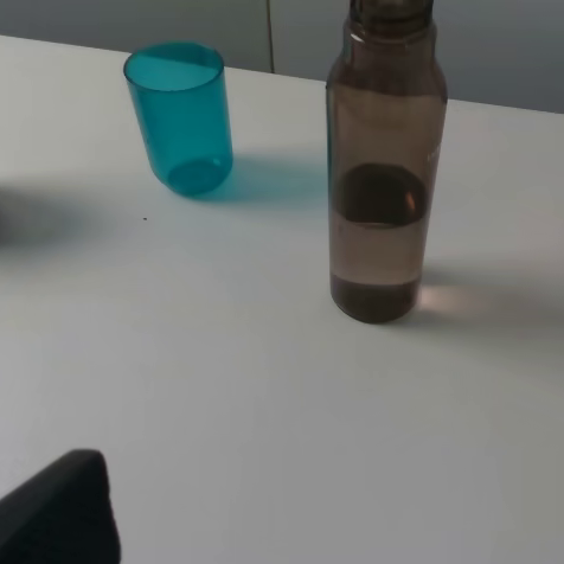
[request] How wide is the teal cup, so I know how far to open the claw? Give it in centimetres.
[reply] about 6.5 cm
[request] Figure out the length of the teal cup. Give it in centimetres.
[reply] about 11.5 cm
[request] How far away from the viewer does the teal cup sit? Give it in centimetres.
[reply] about 52.2 cm
[request] How far into the scene is the upright bottle, counting from the camera? Give it in centimetres.
[reply] about 39.8 cm
